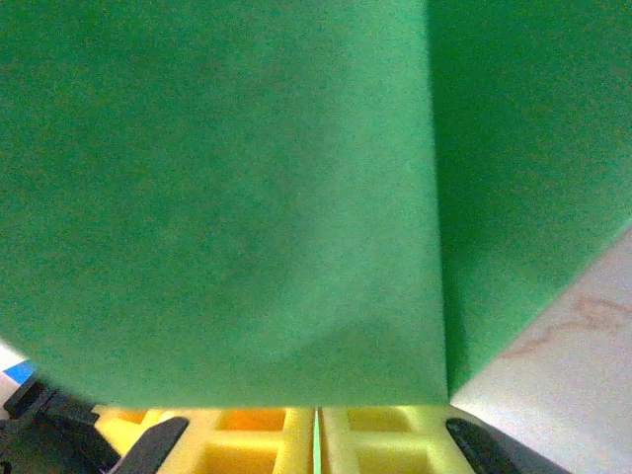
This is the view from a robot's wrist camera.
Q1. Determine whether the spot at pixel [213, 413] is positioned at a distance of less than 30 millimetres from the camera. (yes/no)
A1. No

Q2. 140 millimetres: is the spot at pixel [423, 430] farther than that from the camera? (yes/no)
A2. No

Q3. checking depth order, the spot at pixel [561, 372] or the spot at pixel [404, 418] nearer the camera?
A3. The spot at pixel [561, 372]

